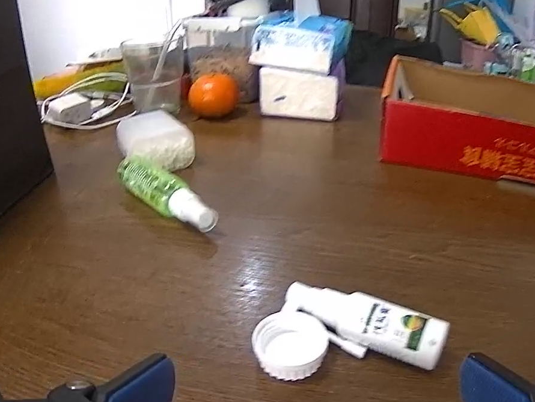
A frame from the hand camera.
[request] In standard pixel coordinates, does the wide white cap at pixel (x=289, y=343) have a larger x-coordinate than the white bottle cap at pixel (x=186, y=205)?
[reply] yes
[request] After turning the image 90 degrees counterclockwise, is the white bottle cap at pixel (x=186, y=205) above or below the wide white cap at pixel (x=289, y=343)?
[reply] below
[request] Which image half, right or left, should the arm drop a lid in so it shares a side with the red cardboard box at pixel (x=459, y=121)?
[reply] right
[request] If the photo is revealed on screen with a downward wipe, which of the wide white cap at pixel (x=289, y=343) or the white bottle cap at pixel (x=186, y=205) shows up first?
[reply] the white bottle cap
